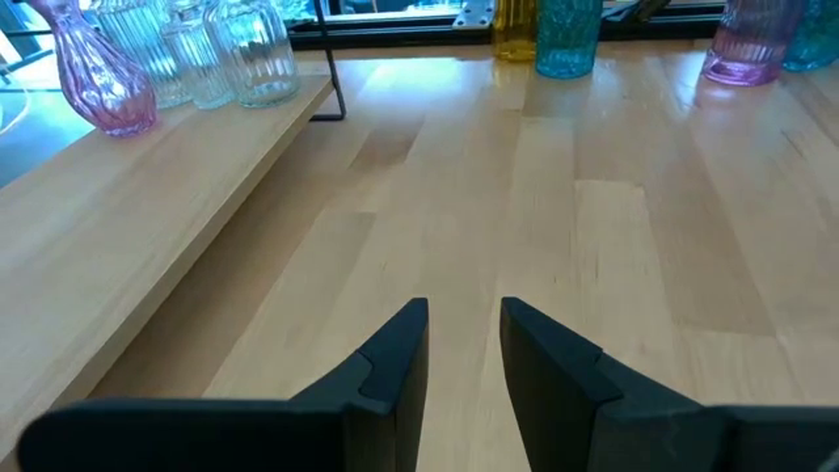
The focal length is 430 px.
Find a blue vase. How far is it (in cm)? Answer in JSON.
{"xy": [572, 58], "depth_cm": 44.3}
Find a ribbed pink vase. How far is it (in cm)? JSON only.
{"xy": [106, 85], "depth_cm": 32.8}
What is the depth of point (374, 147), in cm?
39.1
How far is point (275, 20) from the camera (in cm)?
35.7
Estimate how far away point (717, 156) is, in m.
0.323
